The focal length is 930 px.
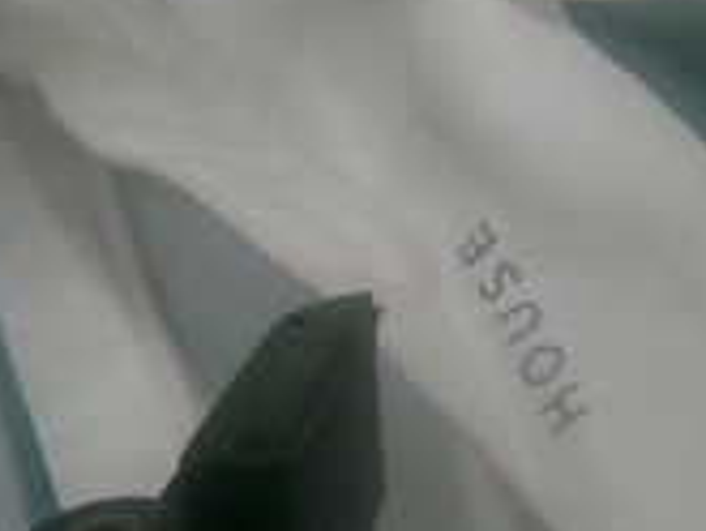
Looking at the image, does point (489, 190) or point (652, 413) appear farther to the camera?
point (489, 190)

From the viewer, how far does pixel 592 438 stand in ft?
0.499

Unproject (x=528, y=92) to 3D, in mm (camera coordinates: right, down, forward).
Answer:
(36, -36, 189)

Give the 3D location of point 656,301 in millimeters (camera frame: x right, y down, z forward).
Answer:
(54, 6, 160)

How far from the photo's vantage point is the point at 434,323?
6.69 inches

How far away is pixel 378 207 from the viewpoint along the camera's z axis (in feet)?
0.618

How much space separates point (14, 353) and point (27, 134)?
0.050 m

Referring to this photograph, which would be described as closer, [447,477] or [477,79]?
[447,477]

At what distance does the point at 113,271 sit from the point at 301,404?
0.387 feet

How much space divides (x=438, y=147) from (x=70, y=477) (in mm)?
91

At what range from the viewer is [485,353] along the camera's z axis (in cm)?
16.8

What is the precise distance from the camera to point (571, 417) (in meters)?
0.155

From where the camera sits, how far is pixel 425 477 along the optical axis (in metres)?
0.152

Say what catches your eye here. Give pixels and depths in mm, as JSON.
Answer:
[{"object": "printed lettering", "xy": [515, 323], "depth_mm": 168}]

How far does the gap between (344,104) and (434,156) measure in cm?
2.6

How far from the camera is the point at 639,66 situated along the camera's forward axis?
197mm

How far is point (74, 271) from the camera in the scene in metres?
0.190

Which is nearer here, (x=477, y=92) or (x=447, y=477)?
(x=447, y=477)
